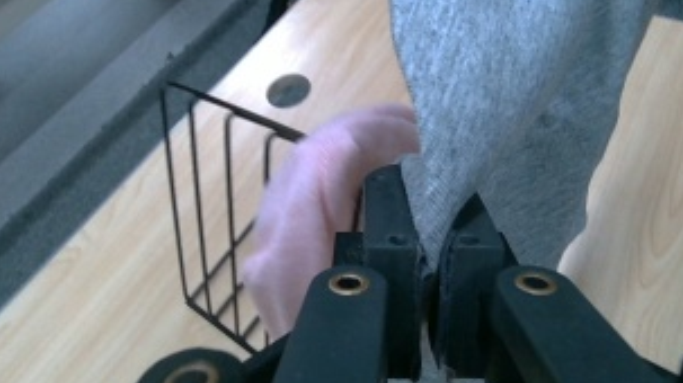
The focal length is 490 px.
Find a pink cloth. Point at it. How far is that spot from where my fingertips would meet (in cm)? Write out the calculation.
Where the fingertips would meet: pixel (405, 210), depth ≈ 11.4 cm
Pink cloth: pixel (307, 206), depth ≈ 22.2 cm
Forward = object depth − fingertip depth = 22.2 − 11.4 = 10.8 cm
Right of the fingertips ≈ -3.5 cm
Down from the fingertips ≈ 0.5 cm
Total distance = √(forward² + right² + down²) = √(10.8² + (-3.5)² + 0.5²) = 11.4 cm
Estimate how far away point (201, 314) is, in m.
0.403
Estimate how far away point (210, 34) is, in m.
1.554
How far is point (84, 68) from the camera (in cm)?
156.5
